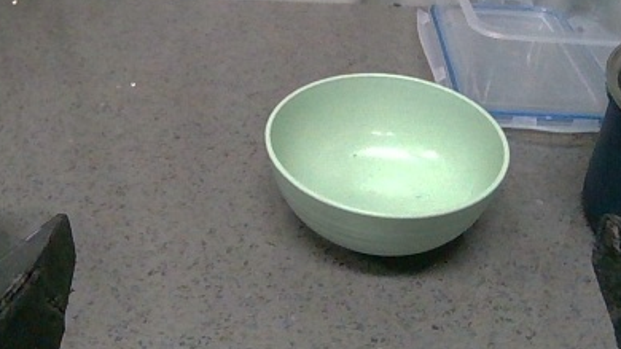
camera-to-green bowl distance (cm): 41.4
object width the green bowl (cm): 12.8
